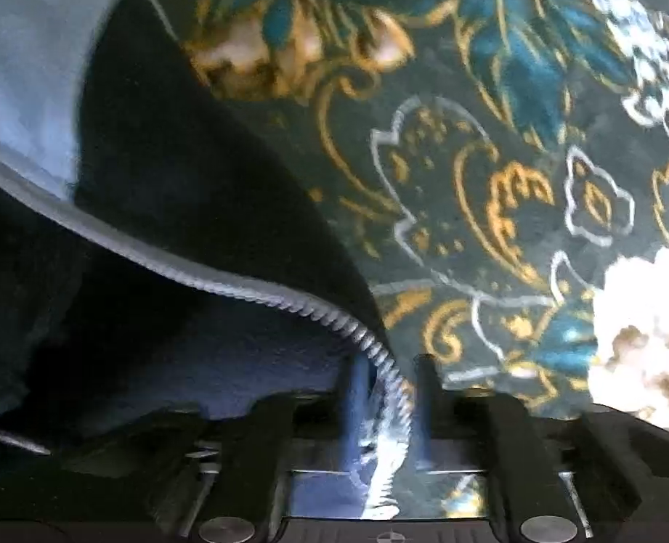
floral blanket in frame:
Yes
